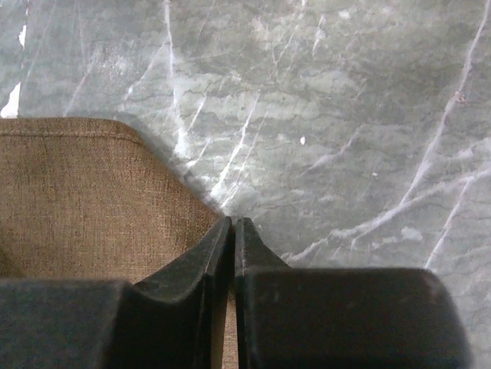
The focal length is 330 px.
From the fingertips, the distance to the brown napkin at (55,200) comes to 9.3 centimeters.
